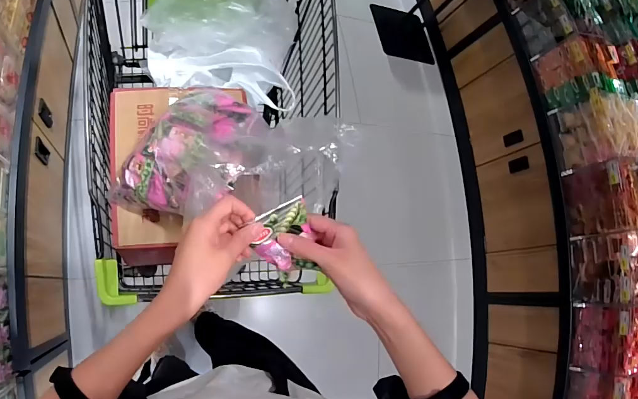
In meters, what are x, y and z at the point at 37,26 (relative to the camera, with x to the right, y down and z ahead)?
(-0.674, -0.487, 0.734)

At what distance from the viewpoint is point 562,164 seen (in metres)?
1.436

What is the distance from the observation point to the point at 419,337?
34.5 cm

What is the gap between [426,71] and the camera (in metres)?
2.134

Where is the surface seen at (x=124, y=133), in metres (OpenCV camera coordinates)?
(-0.373, -0.139, 0.689)

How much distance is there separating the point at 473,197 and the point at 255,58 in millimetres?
1455

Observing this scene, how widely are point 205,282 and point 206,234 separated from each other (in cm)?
4.3

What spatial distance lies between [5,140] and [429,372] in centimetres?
86.6

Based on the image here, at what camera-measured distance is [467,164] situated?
201.0cm

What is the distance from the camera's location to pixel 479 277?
1.895m

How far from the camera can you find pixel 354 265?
359 mm

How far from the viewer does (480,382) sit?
1751mm

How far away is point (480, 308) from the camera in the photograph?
1.798 m

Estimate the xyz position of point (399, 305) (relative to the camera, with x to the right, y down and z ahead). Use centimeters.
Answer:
(7.9, 9.6, 35.2)

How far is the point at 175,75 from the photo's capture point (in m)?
0.823
